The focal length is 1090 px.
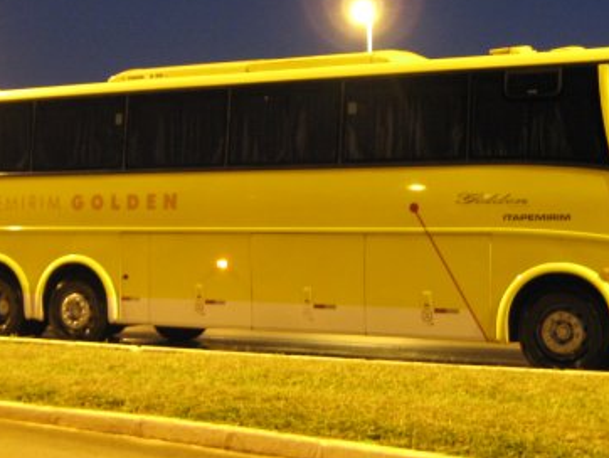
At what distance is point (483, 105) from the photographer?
12971mm

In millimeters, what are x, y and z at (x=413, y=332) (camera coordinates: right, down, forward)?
(1324, 1259, 13334)

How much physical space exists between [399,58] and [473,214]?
239 cm

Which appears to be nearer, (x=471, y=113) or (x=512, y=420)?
(x=512, y=420)

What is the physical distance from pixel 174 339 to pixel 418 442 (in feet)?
31.9

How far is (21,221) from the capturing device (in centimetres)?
1663

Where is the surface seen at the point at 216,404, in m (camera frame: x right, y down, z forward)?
(-0.76, 1.51, 9.50)

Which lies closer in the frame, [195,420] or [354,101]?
[195,420]

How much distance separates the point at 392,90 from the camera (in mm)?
13688

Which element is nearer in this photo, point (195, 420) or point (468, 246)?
point (195, 420)

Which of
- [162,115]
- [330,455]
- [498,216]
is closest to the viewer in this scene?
[330,455]

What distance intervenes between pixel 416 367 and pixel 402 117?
3.62 meters

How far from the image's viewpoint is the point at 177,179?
15.2 meters

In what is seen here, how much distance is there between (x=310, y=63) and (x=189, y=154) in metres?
2.15

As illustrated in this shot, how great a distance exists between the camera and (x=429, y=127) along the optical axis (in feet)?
43.6

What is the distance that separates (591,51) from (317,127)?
3.65 m

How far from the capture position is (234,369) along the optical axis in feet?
37.5

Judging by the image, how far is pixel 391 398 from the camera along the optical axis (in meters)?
9.48

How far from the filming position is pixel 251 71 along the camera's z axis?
15.1 meters

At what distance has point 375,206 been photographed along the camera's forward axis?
13.6 meters

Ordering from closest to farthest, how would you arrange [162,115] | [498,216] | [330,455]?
1. [330,455]
2. [498,216]
3. [162,115]

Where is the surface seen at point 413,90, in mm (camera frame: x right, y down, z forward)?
(1352, -1730, 13531)

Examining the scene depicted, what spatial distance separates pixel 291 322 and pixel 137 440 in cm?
534
